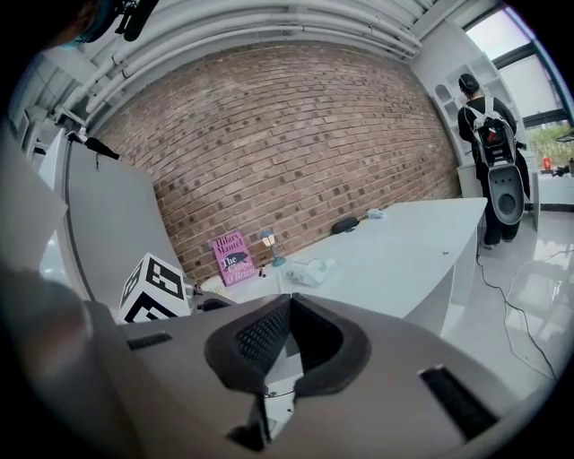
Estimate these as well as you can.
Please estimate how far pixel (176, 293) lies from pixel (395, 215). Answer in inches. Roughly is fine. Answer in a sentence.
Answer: A string stretched from pixel (176, 293) to pixel (395, 215) would measure 34 inches.
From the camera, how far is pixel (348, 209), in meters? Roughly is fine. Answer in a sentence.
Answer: Pixel (348, 209) has a depth from the camera of 0.80 meters.
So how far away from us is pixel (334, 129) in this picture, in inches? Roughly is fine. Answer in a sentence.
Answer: From where the picture was taken, pixel (334, 129) is about 30 inches away.
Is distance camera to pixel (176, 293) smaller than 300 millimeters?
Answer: Yes.
